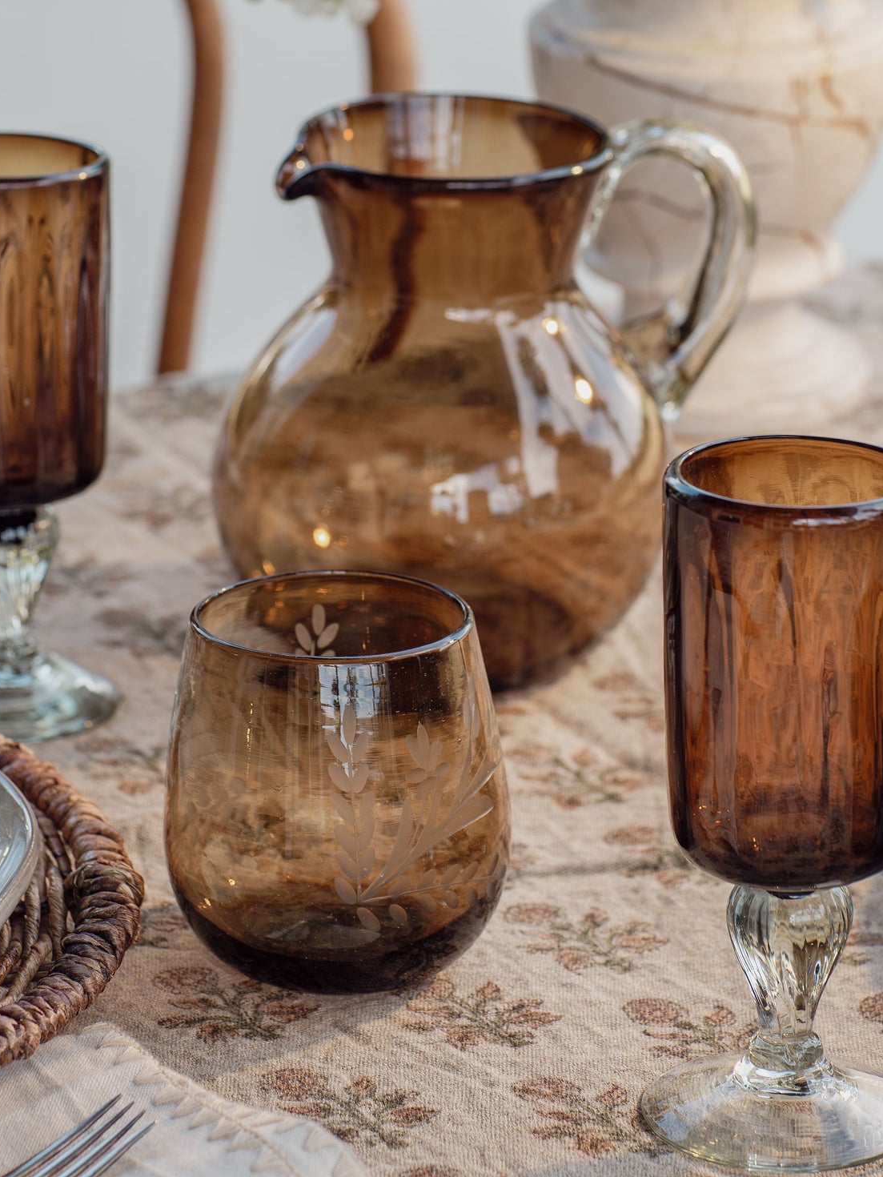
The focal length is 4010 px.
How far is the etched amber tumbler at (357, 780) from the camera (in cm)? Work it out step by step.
Endpoints: (336, 570), (336, 989)
Actual size ≈ 11.9 cm
Size in pixels = 989 - 570 = 419 px
Distance = focal length * actual size / size in pixels = 4010 * 11.9 / 419 = 113.9 cm
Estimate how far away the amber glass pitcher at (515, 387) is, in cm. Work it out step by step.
Endpoints: (631, 126), (504, 686)
Actual size ≈ 19.2 cm
Size in pixels = sqrt((631 - 504)^2 + (686 - 126)^2) = 574 px
Distance = focal length * actual size / size in pixels = 4010 * 19.2 / 574 = 134.1 cm
